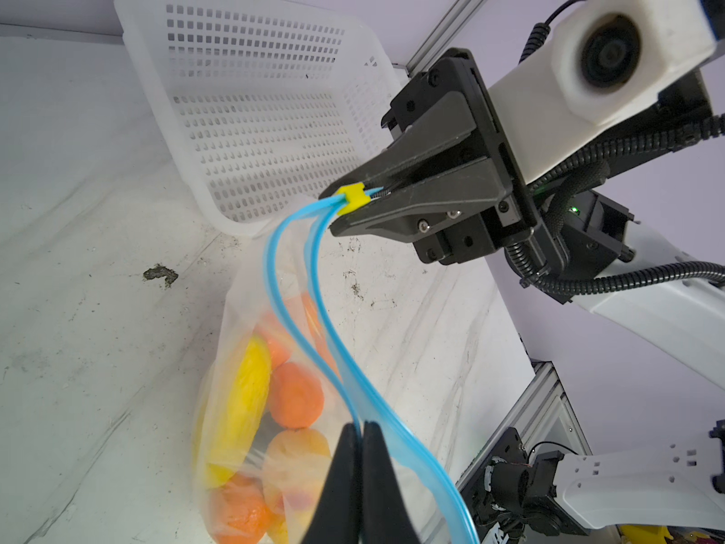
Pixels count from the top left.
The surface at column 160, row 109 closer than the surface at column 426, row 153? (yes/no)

No

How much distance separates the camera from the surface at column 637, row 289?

20.4 centimeters.

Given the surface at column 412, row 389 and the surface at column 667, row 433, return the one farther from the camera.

The surface at column 667, row 433, I'd say.

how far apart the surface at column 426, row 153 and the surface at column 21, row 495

Approximately 39.5 centimeters.

